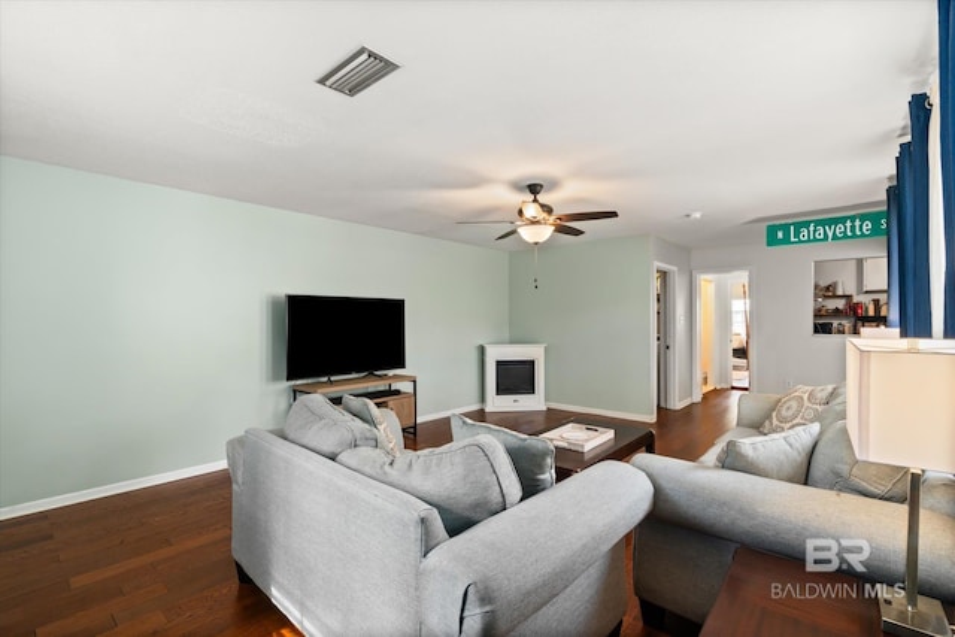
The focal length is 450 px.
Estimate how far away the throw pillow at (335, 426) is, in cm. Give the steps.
Opposite edges: (289, 408), (376, 447)
Physical size ≈ 40.7 cm
Size in the image = √((376 - 289)² + (447 - 408)²) = 95 px
Distance = focal length × physical size / size in the image = 450 × 40.7 / 95 = 192.8 cm
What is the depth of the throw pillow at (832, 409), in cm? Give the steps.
Opposite edges: (845, 386), (822, 428)
Physical size ≈ 25.6 cm
Size in the image = √((845 - 822)² + (428 - 386)²) = 48 px
Distance = focal length × physical size / size in the image = 450 × 25.6 / 48 = 240.0 cm
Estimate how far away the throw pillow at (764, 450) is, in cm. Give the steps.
Opposite edges: (721, 453), (812, 453)
Physical size ≈ 36.2 cm
Size in the image = 812 - 721 = 91 px
Distance = focal length × physical size / size in the image = 450 × 36.2 / 91 = 179.0 cm
